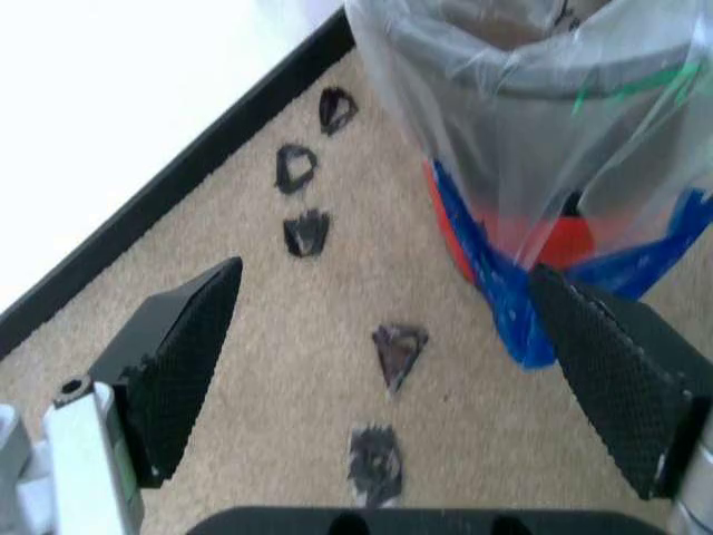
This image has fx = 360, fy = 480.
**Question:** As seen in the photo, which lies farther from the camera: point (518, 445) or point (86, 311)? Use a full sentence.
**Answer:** Of the two, point (518, 445) and point (86, 311), the farther is point (86, 311).

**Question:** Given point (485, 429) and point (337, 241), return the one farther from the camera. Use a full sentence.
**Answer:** From the camera's viewpoint, the farther of point (485, 429) and point (337, 241) is point (337, 241).

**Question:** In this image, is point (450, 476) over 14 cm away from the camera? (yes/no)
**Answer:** yes

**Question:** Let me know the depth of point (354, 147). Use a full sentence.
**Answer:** Point (354, 147) sits 47.0 cm from the camera.

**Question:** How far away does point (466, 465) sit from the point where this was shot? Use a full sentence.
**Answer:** Point (466, 465) has a depth from the camera of 33.4 cm.

